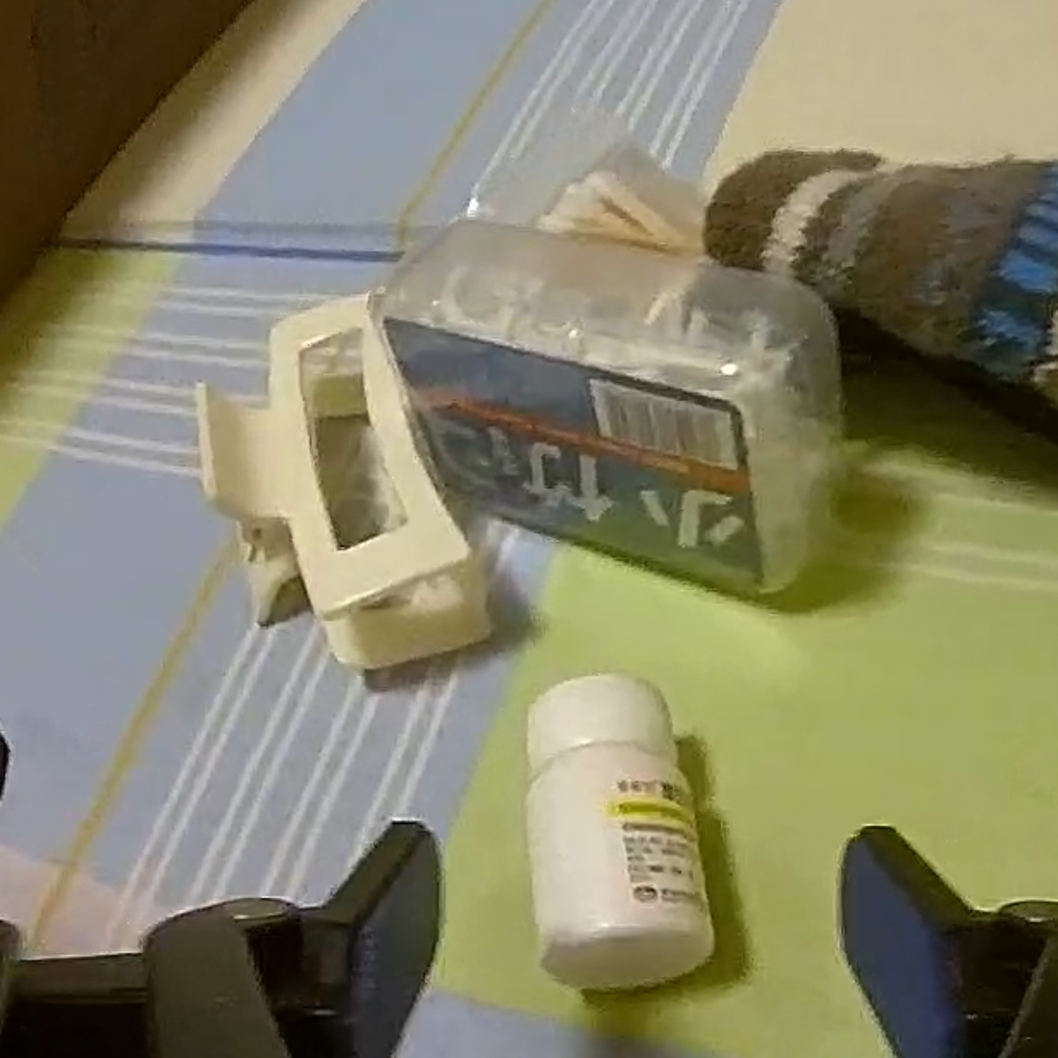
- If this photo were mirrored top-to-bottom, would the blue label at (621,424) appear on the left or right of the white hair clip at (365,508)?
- Right.
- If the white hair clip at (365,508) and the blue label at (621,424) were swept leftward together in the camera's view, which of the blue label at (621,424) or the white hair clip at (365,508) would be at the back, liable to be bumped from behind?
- The blue label.
